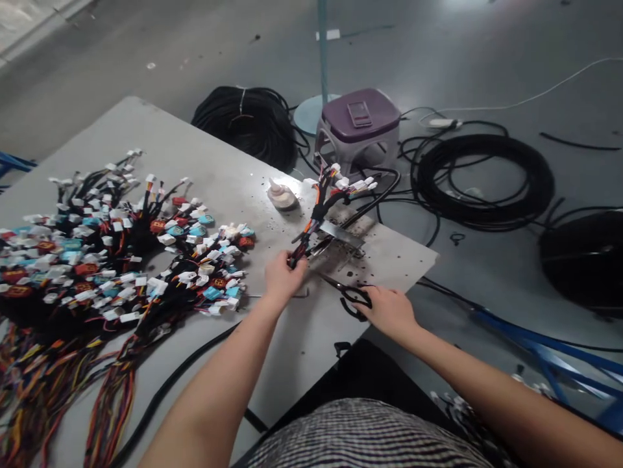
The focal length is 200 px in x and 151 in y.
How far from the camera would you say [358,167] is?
4.029ft

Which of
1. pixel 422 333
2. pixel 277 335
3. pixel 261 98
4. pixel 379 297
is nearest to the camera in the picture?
pixel 422 333

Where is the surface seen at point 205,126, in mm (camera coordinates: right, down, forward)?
(-673, -905, 1277)

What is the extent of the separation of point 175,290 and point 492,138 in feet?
6.094

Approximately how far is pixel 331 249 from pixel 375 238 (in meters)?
0.112

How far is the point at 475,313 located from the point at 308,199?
48.16 inches

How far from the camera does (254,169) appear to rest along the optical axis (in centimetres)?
58.4

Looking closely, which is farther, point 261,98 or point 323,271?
point 261,98

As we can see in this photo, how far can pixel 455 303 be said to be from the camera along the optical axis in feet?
3.851

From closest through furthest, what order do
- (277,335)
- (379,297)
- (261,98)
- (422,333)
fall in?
(422,333)
(379,297)
(277,335)
(261,98)

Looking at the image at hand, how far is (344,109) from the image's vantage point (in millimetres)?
898

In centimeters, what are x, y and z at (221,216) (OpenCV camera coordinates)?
(-24.9, -6.3, 55.6)

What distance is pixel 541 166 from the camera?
1.239 metres

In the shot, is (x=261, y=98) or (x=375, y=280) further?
(x=261, y=98)

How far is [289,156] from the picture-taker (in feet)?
4.445

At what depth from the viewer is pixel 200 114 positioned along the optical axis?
125.2 centimetres

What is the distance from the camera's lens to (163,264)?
1.751 ft

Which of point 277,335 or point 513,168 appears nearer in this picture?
point 277,335

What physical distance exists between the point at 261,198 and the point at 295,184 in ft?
0.345

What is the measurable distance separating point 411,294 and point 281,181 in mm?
1205

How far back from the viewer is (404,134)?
1370 mm

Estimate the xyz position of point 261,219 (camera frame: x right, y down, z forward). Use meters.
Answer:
(-0.136, -0.052, 0.542)

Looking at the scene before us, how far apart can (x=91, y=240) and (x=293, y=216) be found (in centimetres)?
54.8
